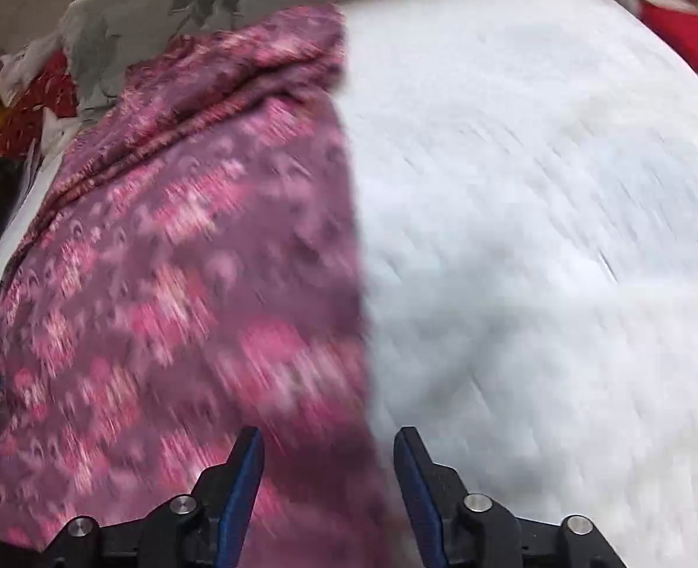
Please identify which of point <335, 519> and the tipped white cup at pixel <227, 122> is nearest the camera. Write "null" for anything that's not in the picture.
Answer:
null
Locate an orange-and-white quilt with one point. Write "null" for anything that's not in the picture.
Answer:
null
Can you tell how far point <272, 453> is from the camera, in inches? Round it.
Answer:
5 inches
